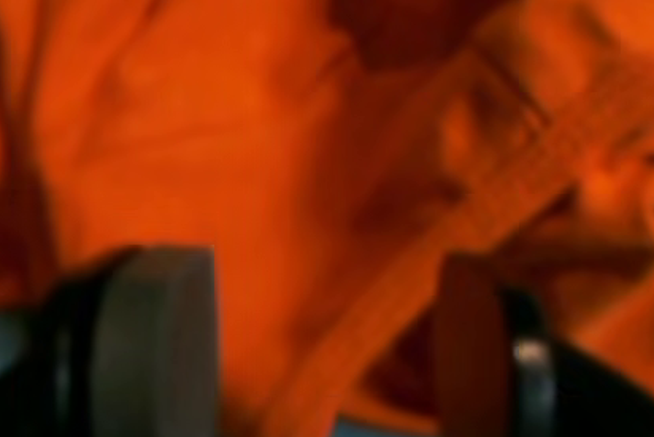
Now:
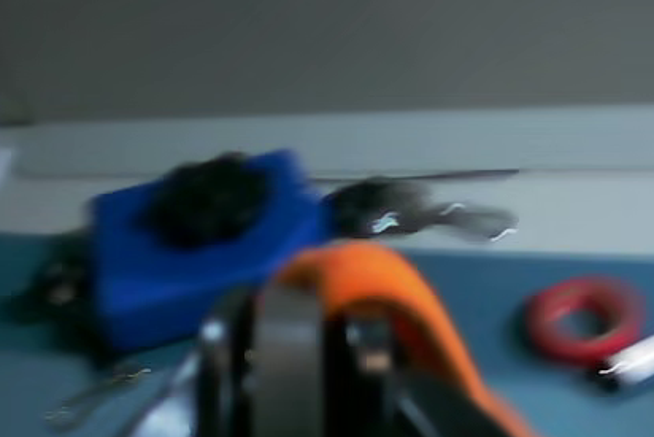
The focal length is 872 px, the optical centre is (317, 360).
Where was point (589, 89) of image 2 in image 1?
out of view
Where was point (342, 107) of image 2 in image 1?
out of view
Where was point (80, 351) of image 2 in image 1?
out of view
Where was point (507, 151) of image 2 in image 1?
out of view
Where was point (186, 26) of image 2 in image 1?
out of view
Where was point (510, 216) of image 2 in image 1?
out of view
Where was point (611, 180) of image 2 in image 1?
out of view
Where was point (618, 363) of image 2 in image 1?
out of view
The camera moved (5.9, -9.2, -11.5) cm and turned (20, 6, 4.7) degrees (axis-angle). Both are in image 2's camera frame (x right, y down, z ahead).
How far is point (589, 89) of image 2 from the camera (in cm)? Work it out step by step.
Same point in image 1: out of view, so can't triangulate
Depth by eye ≈ 52.3 cm
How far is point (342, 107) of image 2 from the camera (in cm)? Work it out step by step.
Same point in image 1: out of view, so can't triangulate
Depth by eye ≈ 57.0 cm
